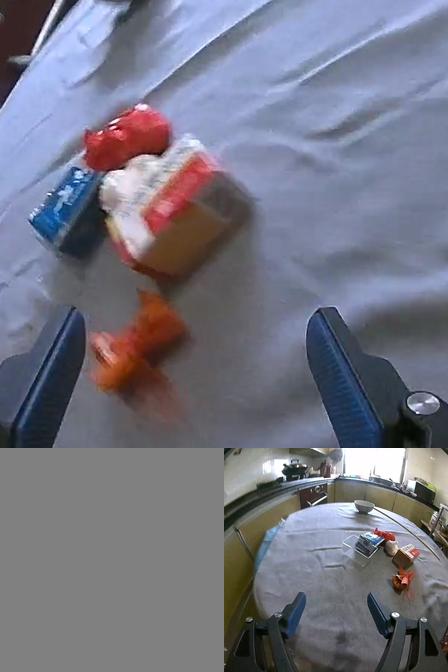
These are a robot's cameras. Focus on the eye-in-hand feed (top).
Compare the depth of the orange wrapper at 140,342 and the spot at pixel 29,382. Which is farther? My answer is the orange wrapper at 140,342.
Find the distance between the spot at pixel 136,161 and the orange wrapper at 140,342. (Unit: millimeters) approx 137 mm
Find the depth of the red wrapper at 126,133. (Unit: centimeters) The camera is 34.7 cm from the red wrapper at 126,133.
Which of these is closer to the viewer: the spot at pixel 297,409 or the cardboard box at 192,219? It's the spot at pixel 297,409.
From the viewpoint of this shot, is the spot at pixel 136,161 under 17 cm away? No
